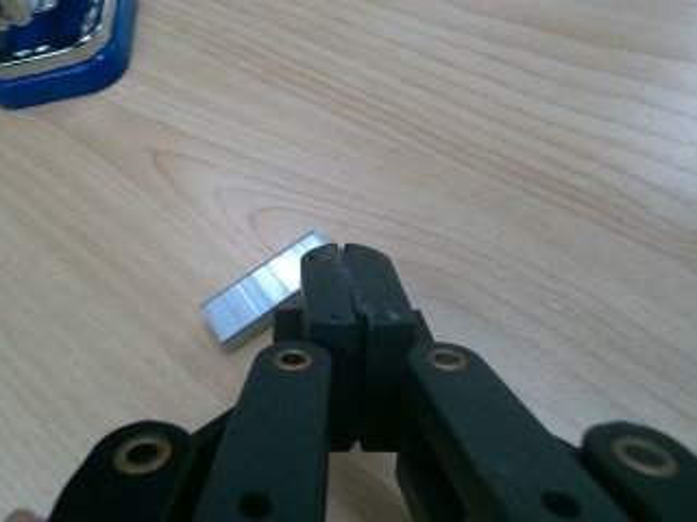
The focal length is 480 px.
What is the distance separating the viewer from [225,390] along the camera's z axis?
4.47 inches

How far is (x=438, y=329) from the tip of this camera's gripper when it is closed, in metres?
0.026

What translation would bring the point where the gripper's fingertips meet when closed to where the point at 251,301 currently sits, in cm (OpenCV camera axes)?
(-2.3, 0.4, 0.8)

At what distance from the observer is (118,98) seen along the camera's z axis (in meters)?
0.171

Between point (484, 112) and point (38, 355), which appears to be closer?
point (38, 355)

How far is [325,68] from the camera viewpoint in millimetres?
168

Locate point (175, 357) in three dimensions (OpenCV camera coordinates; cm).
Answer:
(-4.5, 2.5, 11.9)

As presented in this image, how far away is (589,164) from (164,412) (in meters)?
0.131

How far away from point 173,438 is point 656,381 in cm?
10.1

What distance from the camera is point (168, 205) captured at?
143 millimetres

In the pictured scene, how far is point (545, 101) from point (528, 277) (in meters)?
0.062

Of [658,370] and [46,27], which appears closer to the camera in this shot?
[658,370]

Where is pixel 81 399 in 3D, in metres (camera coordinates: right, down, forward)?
(-0.068, 0.036, 0.115)

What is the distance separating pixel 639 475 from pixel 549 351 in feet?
0.187

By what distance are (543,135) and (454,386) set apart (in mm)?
101

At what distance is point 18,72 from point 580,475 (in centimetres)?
20.8

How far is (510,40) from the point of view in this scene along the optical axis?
0.165 metres

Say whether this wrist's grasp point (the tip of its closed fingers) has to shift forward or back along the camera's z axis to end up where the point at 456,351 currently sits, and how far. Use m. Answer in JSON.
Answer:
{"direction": "back", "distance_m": 0.036}

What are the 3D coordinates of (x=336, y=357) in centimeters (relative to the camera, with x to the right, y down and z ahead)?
(-0.2, 1.6, 8.0)

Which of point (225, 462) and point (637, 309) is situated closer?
point (225, 462)

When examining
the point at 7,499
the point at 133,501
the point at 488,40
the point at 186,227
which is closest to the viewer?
the point at 133,501

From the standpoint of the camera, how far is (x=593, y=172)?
5.33 inches

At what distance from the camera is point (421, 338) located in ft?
0.273

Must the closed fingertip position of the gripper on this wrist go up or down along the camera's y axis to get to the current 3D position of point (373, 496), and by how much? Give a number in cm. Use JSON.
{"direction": "down", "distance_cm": 3.9}

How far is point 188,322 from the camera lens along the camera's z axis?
12.3 cm

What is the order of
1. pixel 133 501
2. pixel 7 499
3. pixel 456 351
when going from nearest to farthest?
pixel 133 501 → pixel 456 351 → pixel 7 499

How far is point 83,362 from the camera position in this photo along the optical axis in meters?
0.120
